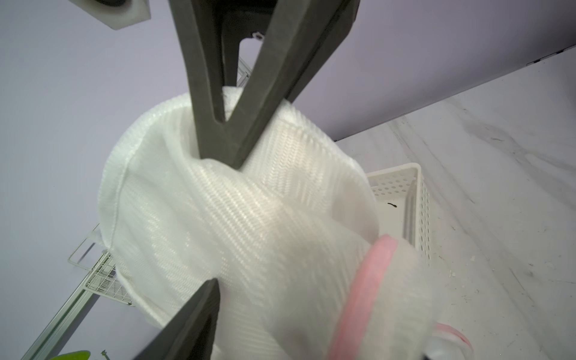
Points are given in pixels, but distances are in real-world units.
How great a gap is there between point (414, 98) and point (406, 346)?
28.37 inches

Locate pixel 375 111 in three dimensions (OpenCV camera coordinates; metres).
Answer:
(0.317, -0.213, 0.696)

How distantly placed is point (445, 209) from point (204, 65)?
18.25 inches

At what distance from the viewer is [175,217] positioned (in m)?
0.092

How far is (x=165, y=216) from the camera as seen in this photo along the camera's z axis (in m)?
0.095

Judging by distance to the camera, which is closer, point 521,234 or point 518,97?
point 521,234

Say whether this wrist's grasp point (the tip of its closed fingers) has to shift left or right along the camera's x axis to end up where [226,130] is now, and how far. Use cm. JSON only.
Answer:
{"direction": "left", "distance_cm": 2.0}

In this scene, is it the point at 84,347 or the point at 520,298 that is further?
the point at 84,347

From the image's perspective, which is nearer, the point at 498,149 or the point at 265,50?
the point at 265,50

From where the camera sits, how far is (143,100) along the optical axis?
0.534 metres

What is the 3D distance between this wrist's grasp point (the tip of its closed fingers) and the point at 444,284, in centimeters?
35.7

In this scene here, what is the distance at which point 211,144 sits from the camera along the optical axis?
75mm

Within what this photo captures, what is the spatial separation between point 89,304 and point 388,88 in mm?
899

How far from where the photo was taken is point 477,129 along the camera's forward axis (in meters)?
0.422

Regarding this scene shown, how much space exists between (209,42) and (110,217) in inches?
4.04

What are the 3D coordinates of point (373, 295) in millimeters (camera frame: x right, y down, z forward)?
(27, 33, 60)

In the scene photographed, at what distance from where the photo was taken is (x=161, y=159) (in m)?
0.088

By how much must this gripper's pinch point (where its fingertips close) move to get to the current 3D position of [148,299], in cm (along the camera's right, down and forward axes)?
(-8.1, 1.8, 2.5)

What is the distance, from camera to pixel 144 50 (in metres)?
0.557

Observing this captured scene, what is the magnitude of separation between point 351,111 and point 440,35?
297mm

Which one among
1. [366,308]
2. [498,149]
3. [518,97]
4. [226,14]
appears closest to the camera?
[366,308]

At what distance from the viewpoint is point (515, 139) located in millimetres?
364

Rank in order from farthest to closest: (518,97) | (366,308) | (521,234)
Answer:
(518,97) > (521,234) > (366,308)

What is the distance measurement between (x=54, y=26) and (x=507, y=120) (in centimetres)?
97.5

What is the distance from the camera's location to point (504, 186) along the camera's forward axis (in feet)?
1.107

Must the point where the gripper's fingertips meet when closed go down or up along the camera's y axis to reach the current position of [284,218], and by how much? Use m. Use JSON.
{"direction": "up", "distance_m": 0.037}

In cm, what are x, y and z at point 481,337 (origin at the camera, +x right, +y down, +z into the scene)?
(25.9, 19.6, 26.3)
